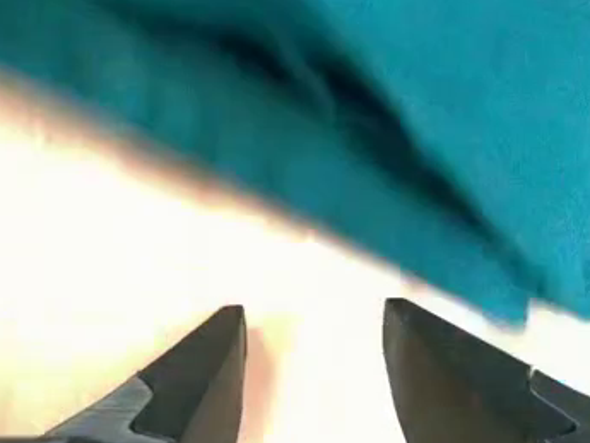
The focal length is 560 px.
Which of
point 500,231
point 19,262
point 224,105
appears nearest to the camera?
point 19,262

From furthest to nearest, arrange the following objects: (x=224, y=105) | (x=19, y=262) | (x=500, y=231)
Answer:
(x=500, y=231), (x=224, y=105), (x=19, y=262)

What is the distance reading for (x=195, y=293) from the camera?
108mm

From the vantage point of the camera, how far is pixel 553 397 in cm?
6.8

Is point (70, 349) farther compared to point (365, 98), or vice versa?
point (365, 98)

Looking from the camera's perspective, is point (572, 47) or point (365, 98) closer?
point (365, 98)

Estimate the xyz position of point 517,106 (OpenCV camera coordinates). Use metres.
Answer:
(0.064, -0.033, 0.163)

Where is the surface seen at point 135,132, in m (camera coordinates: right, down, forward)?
(-0.031, -0.017, 0.106)

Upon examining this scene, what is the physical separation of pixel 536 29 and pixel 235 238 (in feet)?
0.388

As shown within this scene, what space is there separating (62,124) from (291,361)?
0.066 meters

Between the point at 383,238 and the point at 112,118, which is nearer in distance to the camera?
the point at 112,118

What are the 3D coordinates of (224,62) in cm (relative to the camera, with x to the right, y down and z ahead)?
(-1.5, -3.3, 11.6)

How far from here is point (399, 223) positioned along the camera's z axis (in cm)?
13.6

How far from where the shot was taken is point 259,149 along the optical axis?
4.63 inches

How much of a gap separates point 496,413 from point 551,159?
122 mm

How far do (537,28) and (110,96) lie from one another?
0.431 feet

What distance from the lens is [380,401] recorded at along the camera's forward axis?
0.422 feet

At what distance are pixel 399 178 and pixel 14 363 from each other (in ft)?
0.307

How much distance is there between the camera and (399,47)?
14.0cm

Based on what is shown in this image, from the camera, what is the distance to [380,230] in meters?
0.132

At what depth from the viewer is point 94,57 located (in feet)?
0.339

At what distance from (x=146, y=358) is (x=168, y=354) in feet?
0.090

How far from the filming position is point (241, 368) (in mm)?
101
